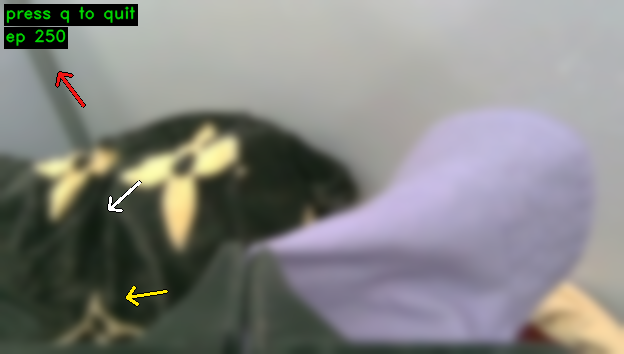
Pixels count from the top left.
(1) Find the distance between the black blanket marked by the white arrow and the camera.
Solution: Estimated at 607 millimetres.
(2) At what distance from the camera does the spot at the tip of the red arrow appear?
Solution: Maybe 884 millimetres.
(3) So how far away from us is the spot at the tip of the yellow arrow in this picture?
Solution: It's 602 millimetres away.
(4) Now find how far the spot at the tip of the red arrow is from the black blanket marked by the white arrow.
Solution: It comes to 403 millimetres.
